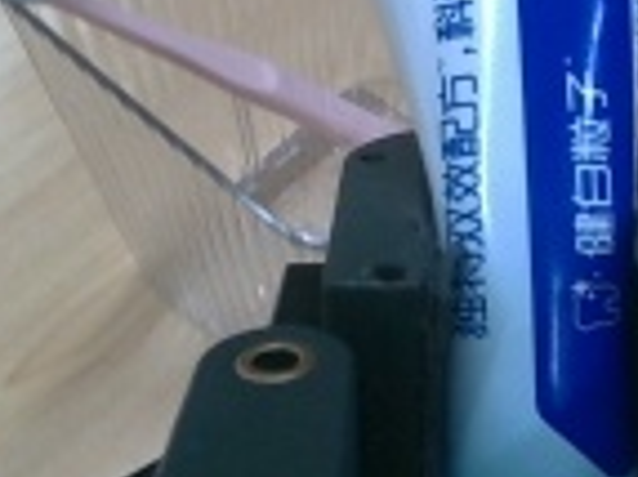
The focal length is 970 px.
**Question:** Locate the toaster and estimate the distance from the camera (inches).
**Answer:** The camera can't see the toaster from here.

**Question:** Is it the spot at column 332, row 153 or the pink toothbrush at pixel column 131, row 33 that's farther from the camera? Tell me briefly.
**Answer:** The spot at column 332, row 153, by depth.

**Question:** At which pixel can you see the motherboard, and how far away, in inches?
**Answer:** This photo doesn't show any motherboard.

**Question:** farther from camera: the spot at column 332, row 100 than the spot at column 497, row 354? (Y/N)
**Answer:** Y.

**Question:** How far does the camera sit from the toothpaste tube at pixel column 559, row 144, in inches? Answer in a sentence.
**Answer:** It's about 3.4 in away.

